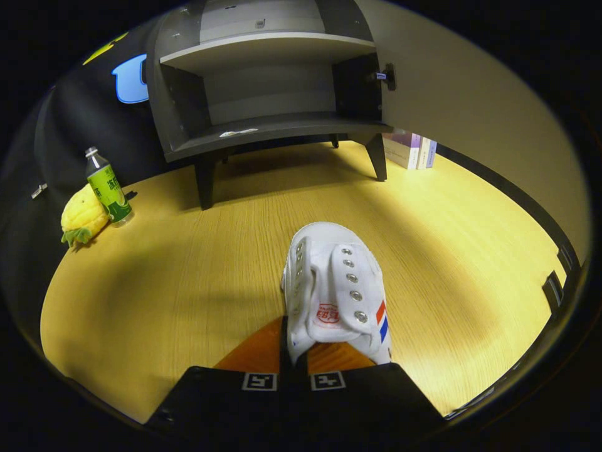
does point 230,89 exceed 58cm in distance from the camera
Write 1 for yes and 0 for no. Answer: 0
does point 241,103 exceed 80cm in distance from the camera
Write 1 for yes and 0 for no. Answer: 0
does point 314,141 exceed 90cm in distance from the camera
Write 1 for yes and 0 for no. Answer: 0
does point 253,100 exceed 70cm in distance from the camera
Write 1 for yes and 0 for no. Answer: 0
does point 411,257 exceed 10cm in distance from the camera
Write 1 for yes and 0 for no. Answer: 1
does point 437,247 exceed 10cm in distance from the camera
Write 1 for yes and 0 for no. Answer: 1
